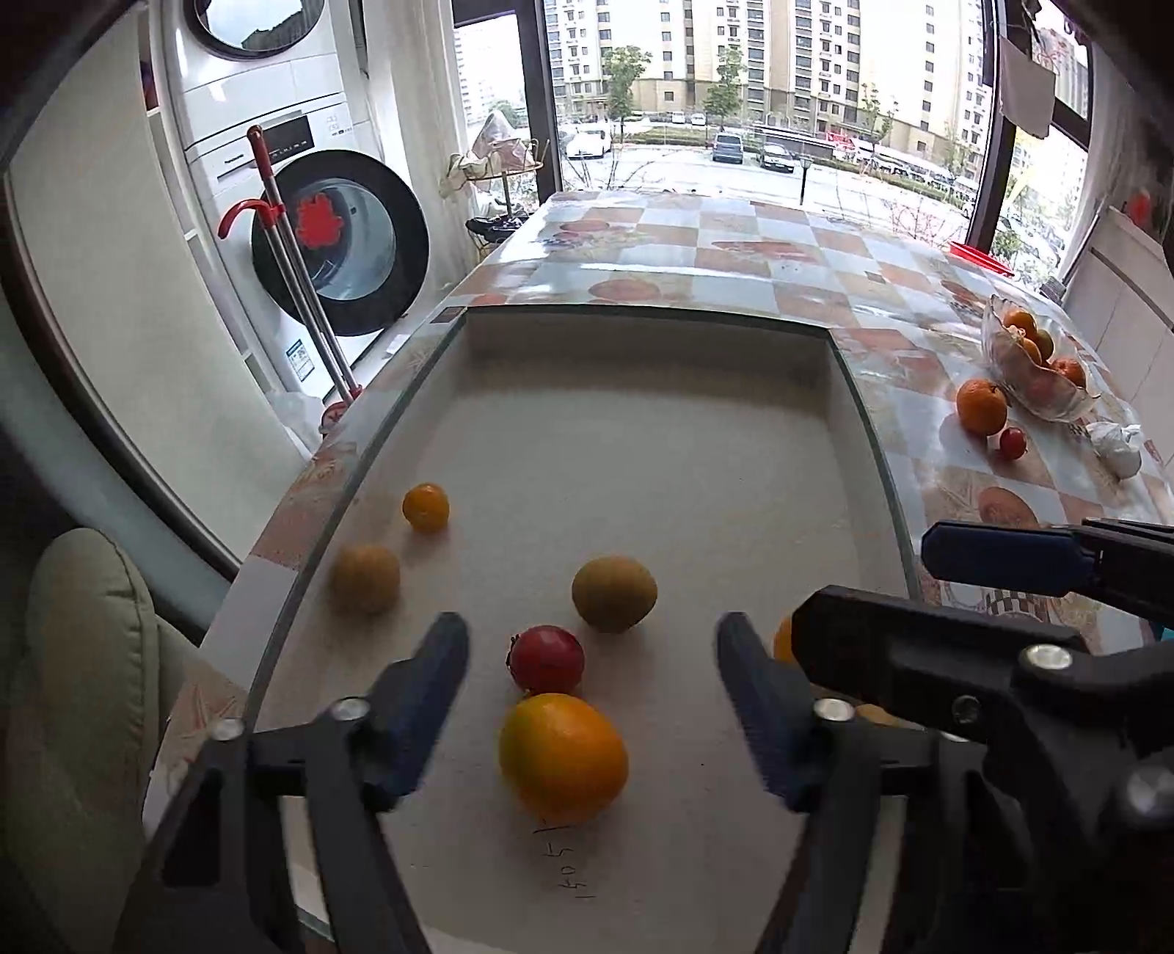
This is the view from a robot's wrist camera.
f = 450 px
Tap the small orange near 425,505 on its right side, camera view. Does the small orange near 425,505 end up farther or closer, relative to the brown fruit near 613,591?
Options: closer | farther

farther

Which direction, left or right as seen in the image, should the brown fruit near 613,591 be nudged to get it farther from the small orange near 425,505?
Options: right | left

right

